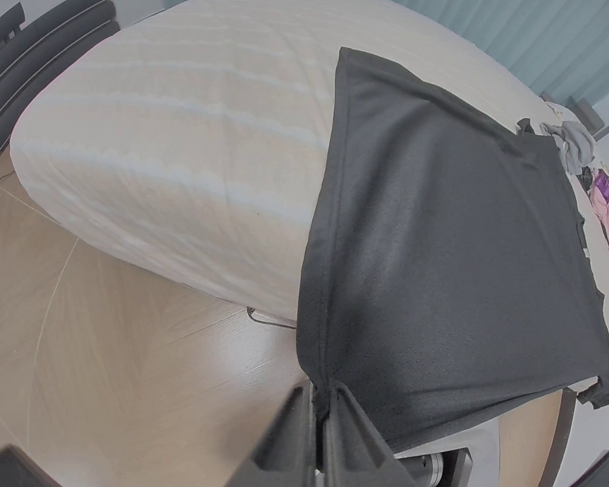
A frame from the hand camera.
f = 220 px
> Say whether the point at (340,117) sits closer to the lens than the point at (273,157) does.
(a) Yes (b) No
(b)
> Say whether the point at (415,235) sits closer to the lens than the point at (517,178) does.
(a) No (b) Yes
(b)
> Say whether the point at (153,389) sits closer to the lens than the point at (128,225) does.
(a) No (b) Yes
(a)
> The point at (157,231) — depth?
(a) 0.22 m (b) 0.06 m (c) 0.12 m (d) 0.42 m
(a)
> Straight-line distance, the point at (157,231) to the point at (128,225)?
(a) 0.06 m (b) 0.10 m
(a)
